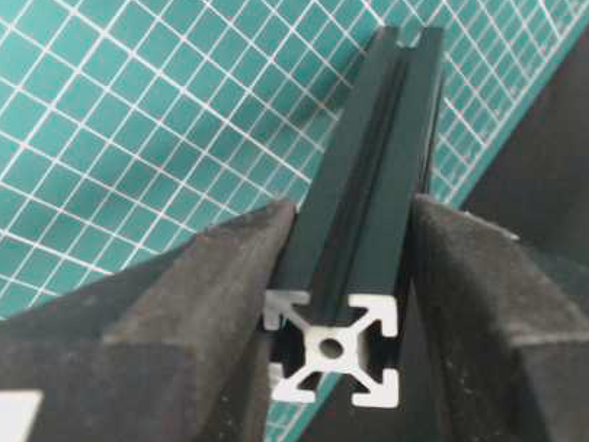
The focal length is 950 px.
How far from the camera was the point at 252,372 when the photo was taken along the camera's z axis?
0.13 m

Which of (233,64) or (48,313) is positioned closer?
(48,313)

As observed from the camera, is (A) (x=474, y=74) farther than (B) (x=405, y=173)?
Yes

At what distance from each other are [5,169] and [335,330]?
0.10m

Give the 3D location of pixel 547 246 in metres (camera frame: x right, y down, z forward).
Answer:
(0.123, 0.012, 0.458)

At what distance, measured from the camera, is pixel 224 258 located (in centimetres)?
11.7

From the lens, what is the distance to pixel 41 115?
0.673ft

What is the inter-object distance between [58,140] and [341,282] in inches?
3.78

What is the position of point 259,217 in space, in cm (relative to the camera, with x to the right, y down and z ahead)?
(-0.5, -0.1, 13.9)

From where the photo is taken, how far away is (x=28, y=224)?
0.22 m

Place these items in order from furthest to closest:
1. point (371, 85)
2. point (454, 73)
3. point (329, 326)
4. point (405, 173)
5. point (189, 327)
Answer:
point (454, 73) > point (371, 85) > point (405, 173) > point (329, 326) > point (189, 327)

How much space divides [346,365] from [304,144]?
0.468 ft

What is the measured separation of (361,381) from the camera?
13.9 centimetres

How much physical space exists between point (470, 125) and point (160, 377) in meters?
0.27

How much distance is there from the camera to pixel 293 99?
0.848 feet

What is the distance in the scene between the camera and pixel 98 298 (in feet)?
0.33

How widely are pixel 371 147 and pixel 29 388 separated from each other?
0.11 metres

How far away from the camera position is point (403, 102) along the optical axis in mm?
196

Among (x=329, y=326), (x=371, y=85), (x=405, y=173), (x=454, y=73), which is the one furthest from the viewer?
(x=454, y=73)

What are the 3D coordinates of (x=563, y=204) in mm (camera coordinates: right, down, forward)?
(128, -8, 445)

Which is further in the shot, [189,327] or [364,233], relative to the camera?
[364,233]

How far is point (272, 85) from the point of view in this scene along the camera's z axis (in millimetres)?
249

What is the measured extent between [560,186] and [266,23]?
237mm
